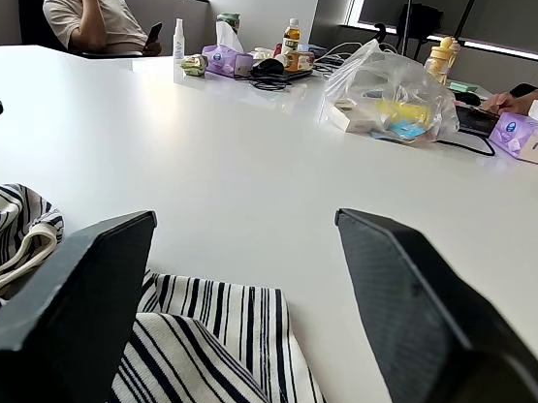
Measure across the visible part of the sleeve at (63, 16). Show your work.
Actual size: about 10.9 cm
Edge pixels: (51, 29), (71, 10)
Apparent size = sqrt((71 - 51)^2 + (29 - 10)^2) = 28 px
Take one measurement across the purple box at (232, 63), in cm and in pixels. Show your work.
Actual size: about 14.4 cm
Edge pixels: (202, 55), (251, 68)
Apparent size = sqrt((251 - 202)^2 + (68 - 55)^2) = 51 px
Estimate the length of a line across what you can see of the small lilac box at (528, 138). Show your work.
Actual size: about 8.2 cm
Edge pixels: (523, 159), (533, 119)
Apparent size = sqrt((533 - 523)^2 + (159 - 119)^2) = 41 px
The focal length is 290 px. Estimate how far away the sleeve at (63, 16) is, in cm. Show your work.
Distance = focal length * actual size / apparent size = 290 * 10.9 / 28 = 112.9 cm
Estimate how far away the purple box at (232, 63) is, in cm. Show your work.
Distance = focal length * actual size / apparent size = 290 * 14.4 / 51 = 81.9 cm
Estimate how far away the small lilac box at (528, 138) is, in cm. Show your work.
Distance = focal length * actual size / apparent size = 290 * 8.2 / 41 = 58.0 cm
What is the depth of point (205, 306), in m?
0.174
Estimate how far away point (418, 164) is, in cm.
45.2
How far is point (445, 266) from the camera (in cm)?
6.2
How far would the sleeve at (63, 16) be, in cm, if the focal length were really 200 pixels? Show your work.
Distance = focal length * actual size / apparent size = 200 * 10.9 / 28 = 77.9 cm
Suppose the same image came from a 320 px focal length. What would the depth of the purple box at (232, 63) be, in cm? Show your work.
Distance = focal length * actual size / apparent size = 320 * 14.4 / 51 = 90.4 cm
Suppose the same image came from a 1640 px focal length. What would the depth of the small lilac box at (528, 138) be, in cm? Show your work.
Distance = focal length * actual size / apparent size = 1640 * 8.2 / 41 = 328.0 cm
